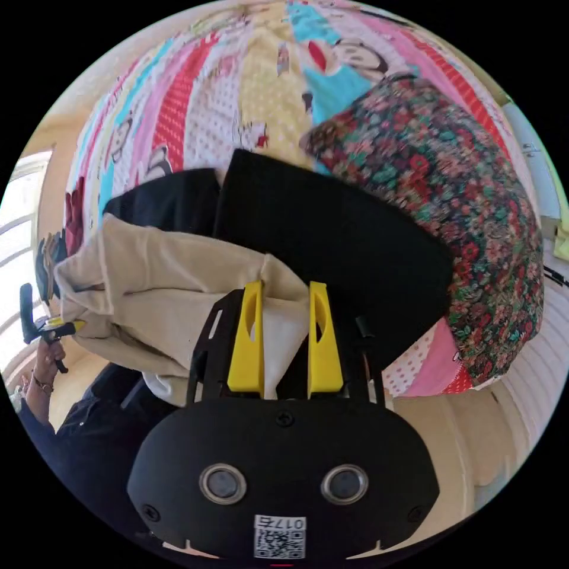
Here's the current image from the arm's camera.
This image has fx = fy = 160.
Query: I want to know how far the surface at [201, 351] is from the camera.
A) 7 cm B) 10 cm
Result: A)
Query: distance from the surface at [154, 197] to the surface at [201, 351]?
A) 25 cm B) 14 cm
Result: A)
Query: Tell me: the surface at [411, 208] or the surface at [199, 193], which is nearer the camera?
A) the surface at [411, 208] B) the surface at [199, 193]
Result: A)
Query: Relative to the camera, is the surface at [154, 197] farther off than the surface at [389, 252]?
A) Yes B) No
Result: A)
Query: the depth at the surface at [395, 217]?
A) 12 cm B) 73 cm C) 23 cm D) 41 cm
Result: A)
